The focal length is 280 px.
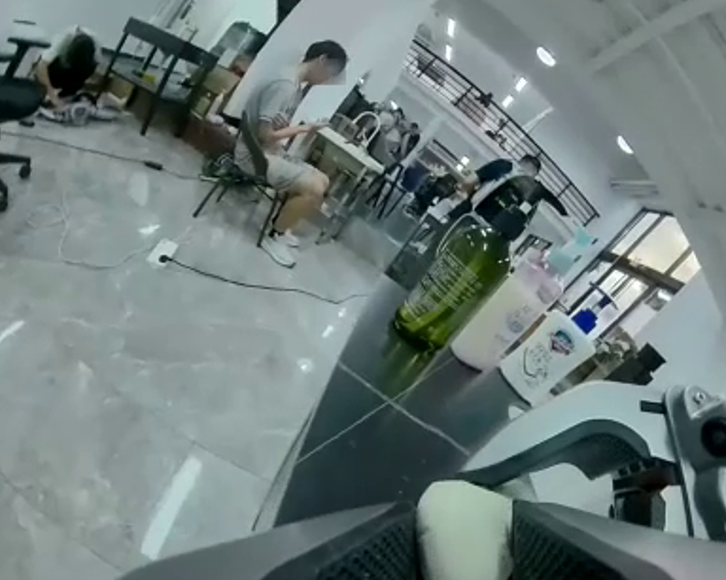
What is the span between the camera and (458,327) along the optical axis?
254 millimetres

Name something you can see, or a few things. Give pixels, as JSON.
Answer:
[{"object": "soap", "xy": [464, 548]}]

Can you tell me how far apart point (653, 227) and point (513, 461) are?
8.009 m

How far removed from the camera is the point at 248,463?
2.810ft

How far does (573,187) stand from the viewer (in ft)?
21.312

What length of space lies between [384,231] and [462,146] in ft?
18.726

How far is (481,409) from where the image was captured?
0.232 meters

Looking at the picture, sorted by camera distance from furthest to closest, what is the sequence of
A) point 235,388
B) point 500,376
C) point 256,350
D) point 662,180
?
point 662,180
point 256,350
point 235,388
point 500,376

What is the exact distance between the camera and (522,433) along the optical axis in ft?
0.340

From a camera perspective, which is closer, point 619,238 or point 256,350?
point 256,350

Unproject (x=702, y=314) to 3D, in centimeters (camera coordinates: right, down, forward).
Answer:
(489.5, 0.5, 232.7)

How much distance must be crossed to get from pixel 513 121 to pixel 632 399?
8497mm

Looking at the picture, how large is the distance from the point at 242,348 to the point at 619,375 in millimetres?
1324

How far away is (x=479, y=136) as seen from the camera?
6.955 metres

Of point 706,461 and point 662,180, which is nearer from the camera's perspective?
point 706,461

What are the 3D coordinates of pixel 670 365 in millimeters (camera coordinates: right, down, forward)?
(4347, 859, 2454)

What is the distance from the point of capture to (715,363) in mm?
1815

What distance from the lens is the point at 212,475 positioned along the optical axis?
774 mm
